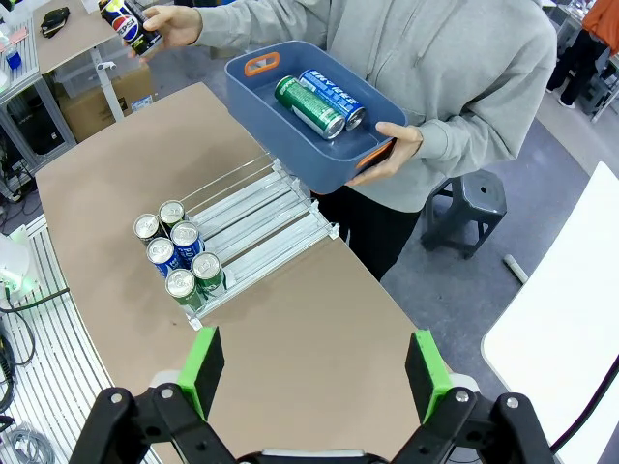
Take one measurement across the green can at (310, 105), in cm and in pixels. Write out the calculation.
Real size ≈ 5.0 cm
Edges: (300, 118), (318, 96)
Apparent size = √((318 − 300)² + (118 − 96)²) = 28 px
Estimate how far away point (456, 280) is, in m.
1.77
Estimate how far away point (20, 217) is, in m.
1.59
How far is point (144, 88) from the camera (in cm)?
181.2
